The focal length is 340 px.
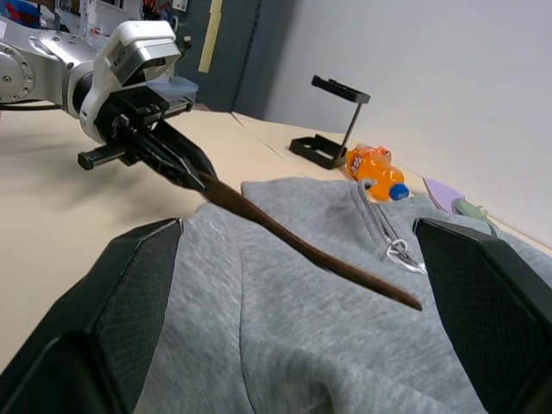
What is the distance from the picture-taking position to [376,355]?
0.166 m

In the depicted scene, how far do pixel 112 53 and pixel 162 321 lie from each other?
8.54 inches

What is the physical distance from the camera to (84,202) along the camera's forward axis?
30.4cm

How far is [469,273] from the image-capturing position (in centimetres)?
7.5

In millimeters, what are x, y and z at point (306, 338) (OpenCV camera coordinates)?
(16, 60, 155)

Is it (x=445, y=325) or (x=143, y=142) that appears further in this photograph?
(x=143, y=142)

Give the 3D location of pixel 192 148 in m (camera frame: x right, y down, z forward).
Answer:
(-0.066, -0.048, 0.283)

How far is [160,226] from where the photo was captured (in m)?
0.086

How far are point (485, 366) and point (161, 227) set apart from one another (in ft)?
0.257

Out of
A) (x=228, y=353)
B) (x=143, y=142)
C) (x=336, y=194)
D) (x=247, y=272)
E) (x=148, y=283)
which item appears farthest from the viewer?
(x=336, y=194)

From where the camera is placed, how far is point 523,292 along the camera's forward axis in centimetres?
6.1

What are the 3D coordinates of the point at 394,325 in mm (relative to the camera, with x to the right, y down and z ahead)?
(65, 63, 182)

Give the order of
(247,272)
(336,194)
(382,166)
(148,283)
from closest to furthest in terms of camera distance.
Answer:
(148,283), (247,272), (336,194), (382,166)

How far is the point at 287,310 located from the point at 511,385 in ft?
0.376

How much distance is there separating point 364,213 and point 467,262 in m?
0.256

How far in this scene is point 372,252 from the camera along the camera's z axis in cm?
32.0

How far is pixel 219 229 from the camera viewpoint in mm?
192

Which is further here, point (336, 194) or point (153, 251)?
point (336, 194)

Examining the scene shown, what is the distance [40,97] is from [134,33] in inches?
4.73

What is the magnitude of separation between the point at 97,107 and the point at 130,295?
0.242 metres

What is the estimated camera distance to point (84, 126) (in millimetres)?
274

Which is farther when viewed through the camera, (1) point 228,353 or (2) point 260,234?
(2) point 260,234

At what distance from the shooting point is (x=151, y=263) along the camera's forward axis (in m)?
0.078
